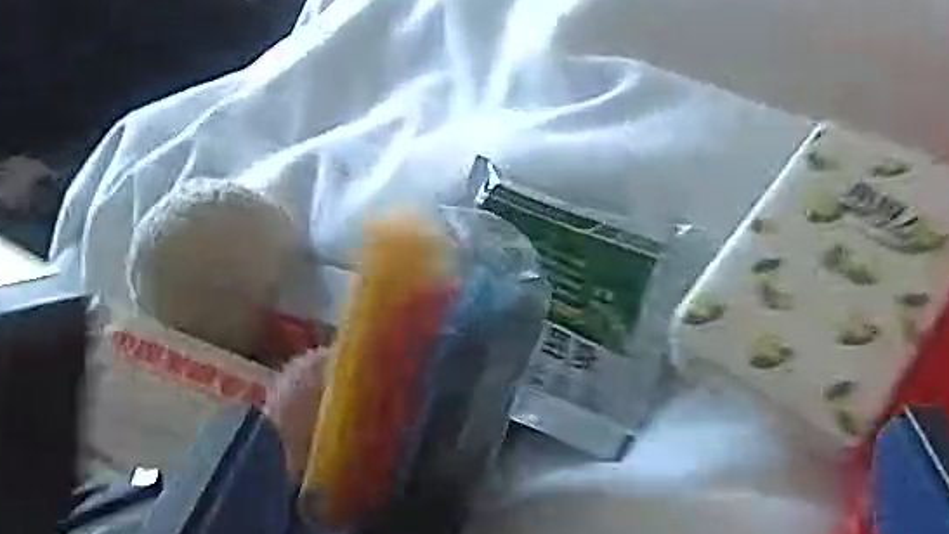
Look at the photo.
width across the lemon-print tissue pack:
0.054 m
range to the lemon-print tissue pack:
0.256 m
